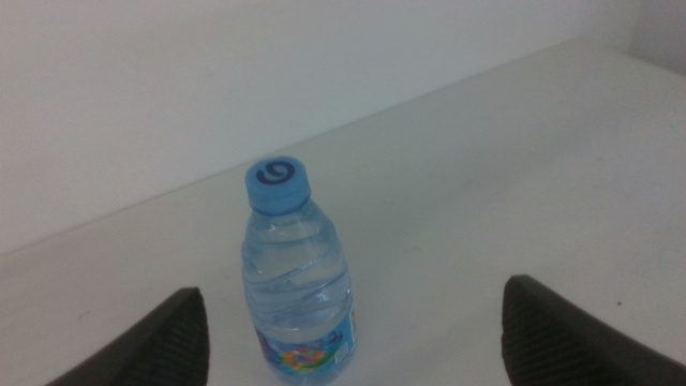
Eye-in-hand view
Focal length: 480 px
With the gripper as reference, the bottle at (297, 280) sits to the left.
The approach depth from the fingertips to the bottle at (297, 280) is about 126 mm.
